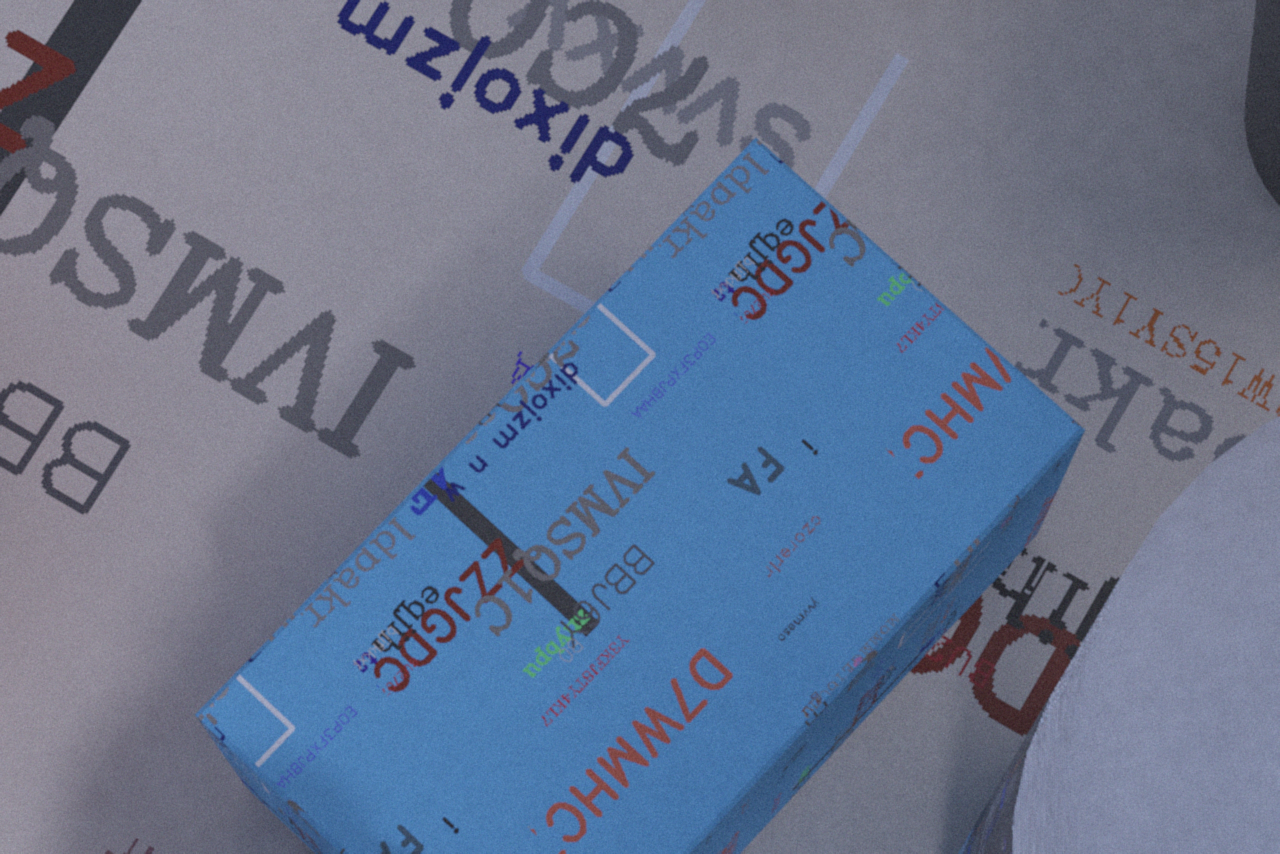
From this vantage point, how far off is the point at (755, 658)?

~0.569 m

Estimate how far from the lens the box @ (660, 557) is.

~0.572 m

What's the camera depth reading for the point at (670, 705)?

~0.567 m

How far is the box @ (660, 557) away from the point at (755, 658)?

~0.020 m

Check: the point at (665, 620) nearer than 1 m to camera?

yes

So how far is the point at (670, 705) from the point at (451, 839)?

~0.037 m

